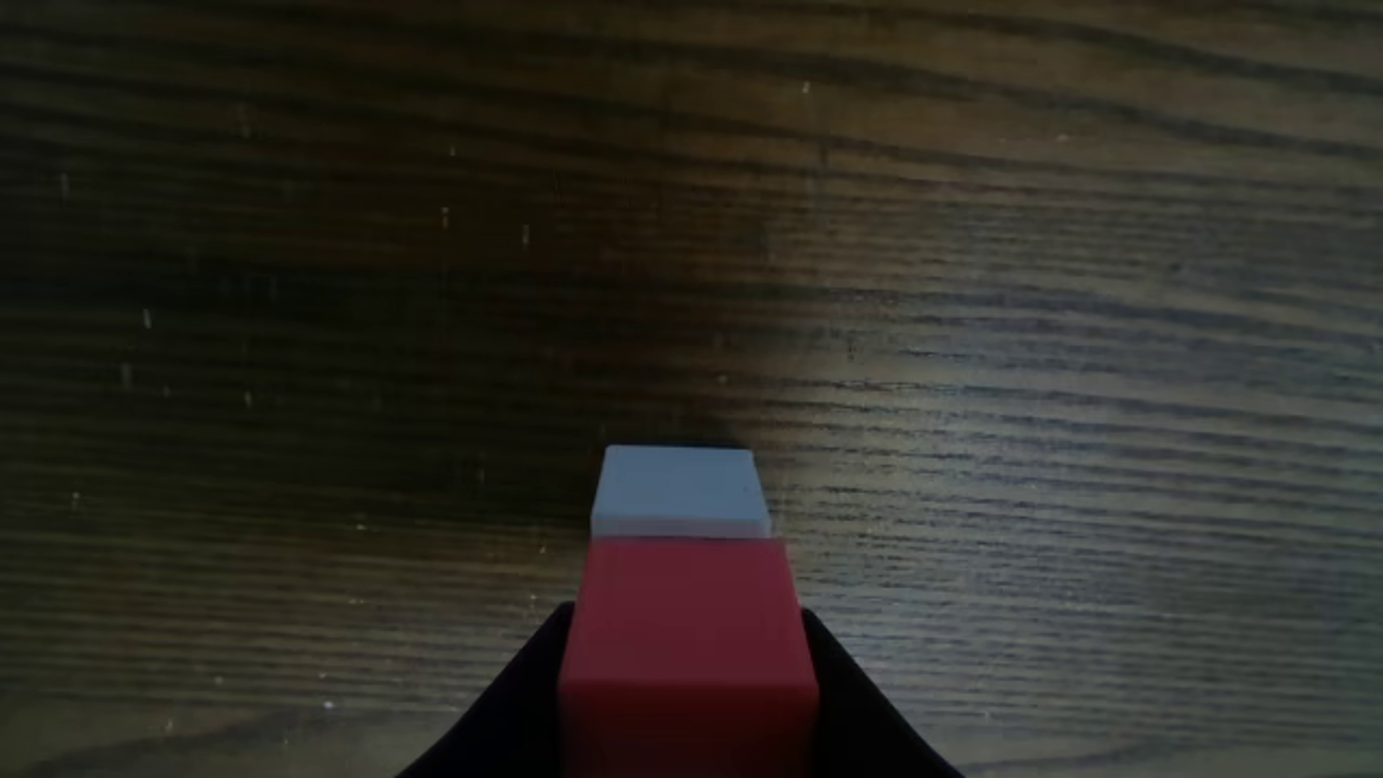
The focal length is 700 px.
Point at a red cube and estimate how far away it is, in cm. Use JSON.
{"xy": [688, 636], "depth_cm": 7.4}
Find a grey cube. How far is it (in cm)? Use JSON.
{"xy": [679, 491], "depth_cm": 10.2}
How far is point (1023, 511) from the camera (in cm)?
12.9
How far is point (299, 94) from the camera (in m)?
0.11
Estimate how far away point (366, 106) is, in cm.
10.8
